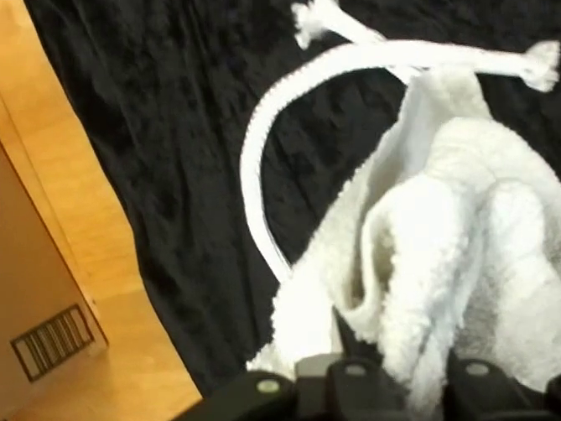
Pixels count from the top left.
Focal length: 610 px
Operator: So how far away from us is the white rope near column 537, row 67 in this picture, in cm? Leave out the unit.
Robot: 31.6
